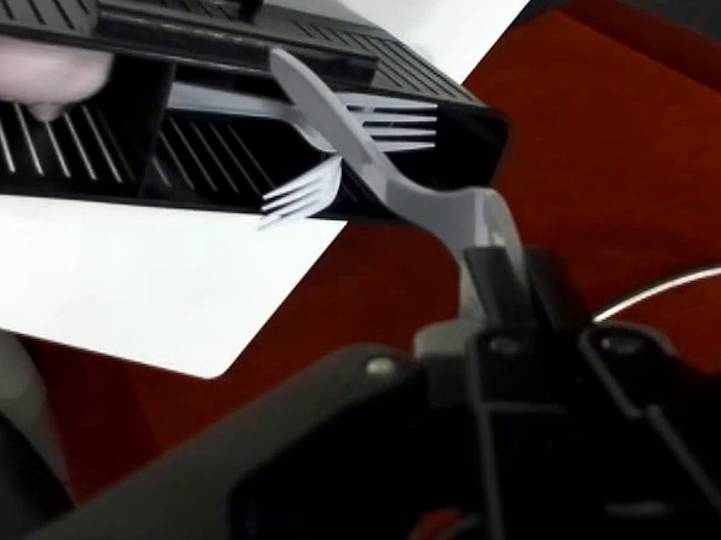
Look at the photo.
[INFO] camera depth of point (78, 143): 14.2 inches
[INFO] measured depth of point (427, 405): 4.9 inches
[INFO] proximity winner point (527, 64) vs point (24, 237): point (24, 237)
